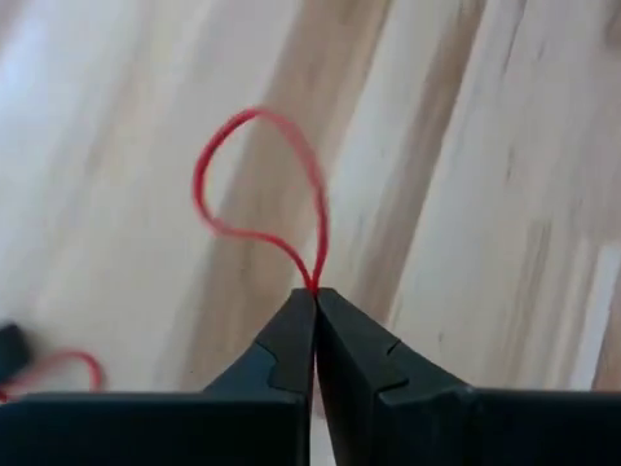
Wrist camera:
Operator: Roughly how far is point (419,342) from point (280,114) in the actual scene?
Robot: 122 mm
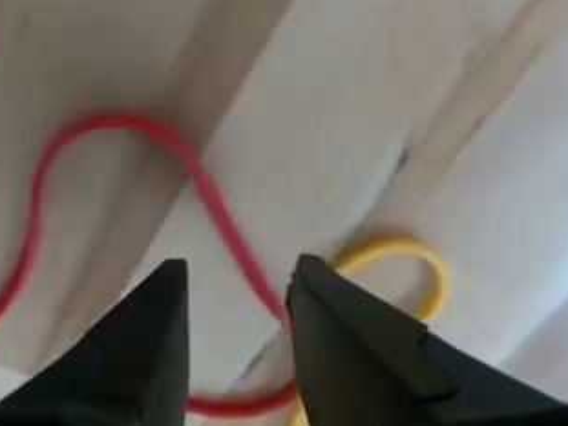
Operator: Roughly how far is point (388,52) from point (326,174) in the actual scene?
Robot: 25 mm
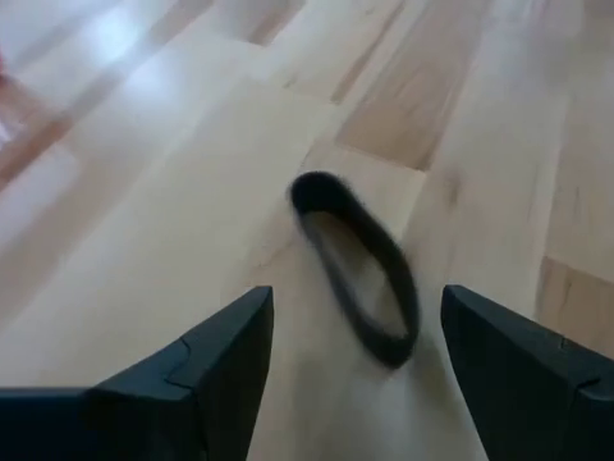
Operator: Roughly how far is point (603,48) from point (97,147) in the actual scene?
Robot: 232 mm
